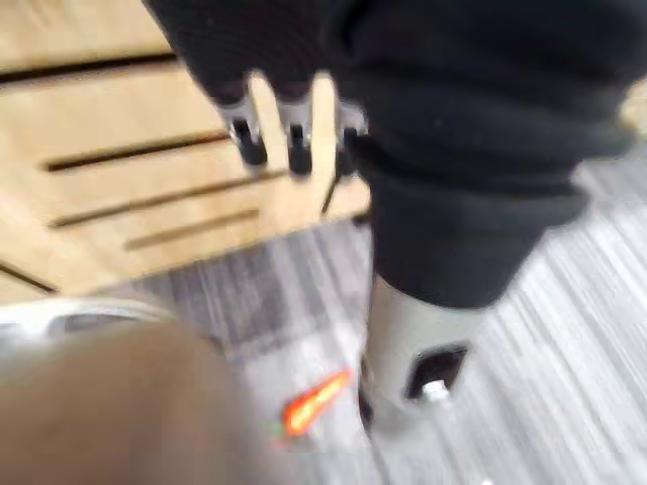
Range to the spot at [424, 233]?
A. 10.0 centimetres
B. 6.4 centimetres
B
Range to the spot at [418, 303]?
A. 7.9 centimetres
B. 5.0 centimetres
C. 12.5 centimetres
A
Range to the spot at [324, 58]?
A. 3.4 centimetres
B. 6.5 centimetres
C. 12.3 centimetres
B
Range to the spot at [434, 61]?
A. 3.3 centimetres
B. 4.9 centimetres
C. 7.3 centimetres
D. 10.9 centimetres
B
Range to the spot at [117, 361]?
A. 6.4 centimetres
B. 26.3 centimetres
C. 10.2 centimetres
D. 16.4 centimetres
C
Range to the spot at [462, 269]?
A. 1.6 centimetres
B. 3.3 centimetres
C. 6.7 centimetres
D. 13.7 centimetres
C
